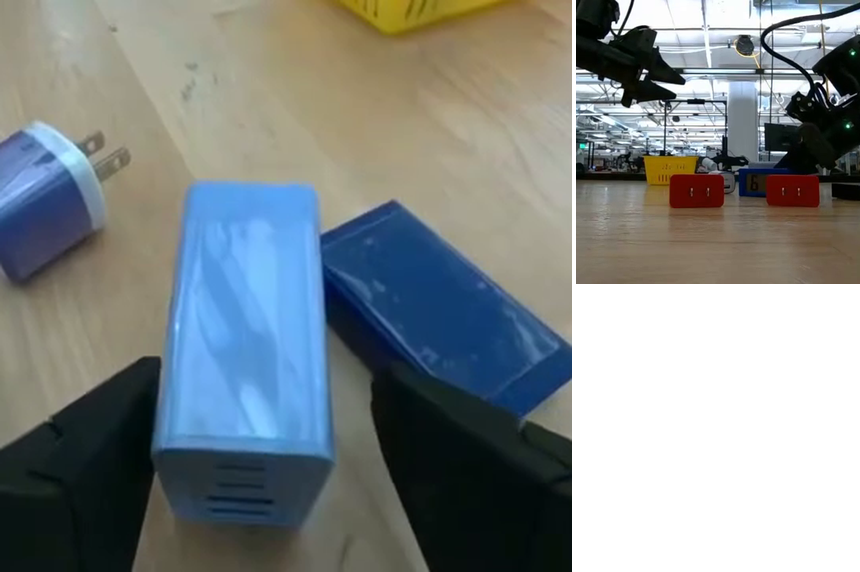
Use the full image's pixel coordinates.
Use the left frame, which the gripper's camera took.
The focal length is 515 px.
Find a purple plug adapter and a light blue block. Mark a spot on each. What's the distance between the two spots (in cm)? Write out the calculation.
Purple plug adapter: pixel (24, 197), depth ≈ 12.9 cm
Light blue block: pixel (240, 350), depth ≈ 8.0 cm
Offset across the image ≈ 6.1 cm
Depth offset = 12.9 − 8.0 = 4.9 cm
Straight-line distance = √(offset across the image² + depth offset²) = √(6.1² + 4.9²) = 7.8 cm
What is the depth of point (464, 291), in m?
0.122
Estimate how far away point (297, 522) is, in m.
0.098
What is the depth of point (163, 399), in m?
0.078
